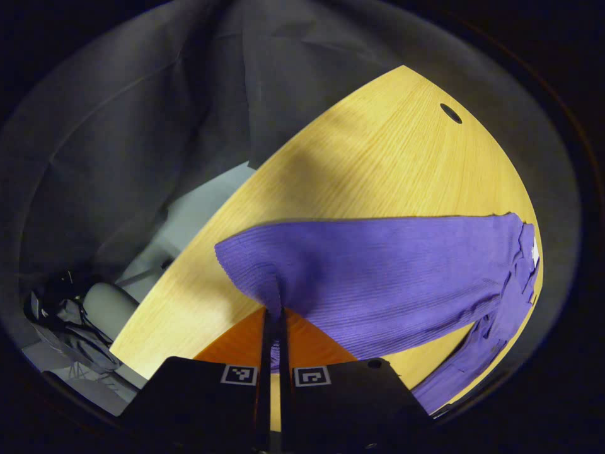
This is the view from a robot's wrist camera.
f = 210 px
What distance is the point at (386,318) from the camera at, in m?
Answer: Somewhere near 0.148 meters.
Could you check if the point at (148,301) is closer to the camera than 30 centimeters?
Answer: yes
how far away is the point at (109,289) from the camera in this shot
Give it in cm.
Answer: Somewhere near 32.5 centimeters.
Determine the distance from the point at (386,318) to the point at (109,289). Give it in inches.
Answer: About 24.5 inches, straight-line.
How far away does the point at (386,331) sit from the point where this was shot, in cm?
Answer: Close to 14.4 centimeters.
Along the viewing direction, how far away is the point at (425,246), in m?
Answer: Roughly 0.171 meters from the viewpoint.
